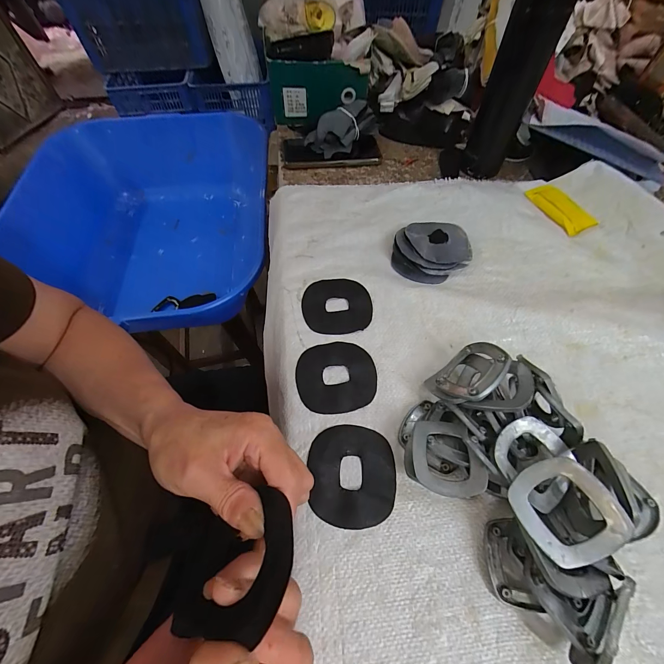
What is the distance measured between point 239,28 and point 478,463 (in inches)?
74.65

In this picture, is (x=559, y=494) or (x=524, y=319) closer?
(x=559, y=494)

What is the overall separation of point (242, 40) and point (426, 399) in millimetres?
1835

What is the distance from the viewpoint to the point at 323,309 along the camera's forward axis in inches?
14.18

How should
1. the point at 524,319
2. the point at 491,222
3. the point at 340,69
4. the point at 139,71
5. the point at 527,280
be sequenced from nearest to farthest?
the point at 524,319 → the point at 527,280 → the point at 491,222 → the point at 340,69 → the point at 139,71

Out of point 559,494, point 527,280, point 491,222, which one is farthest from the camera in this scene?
point 491,222

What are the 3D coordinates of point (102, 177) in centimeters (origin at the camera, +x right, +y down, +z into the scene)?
(-57.5, -38.5, 77.0)

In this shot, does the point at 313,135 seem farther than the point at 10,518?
Yes

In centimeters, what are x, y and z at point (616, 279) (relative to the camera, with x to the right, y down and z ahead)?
(36.4, -6.7, 39.5)

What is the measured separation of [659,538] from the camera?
25.2 centimetres

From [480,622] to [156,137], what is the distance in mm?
1060

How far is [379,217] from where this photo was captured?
0.459 metres

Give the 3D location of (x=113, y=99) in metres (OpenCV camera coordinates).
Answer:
(-1.055, -1.123, 1.489)

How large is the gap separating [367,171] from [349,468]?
0.459 metres

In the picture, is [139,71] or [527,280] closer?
[527,280]

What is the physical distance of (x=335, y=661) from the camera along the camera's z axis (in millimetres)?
212

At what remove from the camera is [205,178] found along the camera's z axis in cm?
84.1

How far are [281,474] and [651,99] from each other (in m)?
0.837

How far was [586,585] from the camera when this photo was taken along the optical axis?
20.3 centimetres

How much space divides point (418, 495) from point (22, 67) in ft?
9.368

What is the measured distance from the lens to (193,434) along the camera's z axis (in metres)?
0.189

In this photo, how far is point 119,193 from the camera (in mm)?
804

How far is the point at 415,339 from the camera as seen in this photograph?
1.136 ft
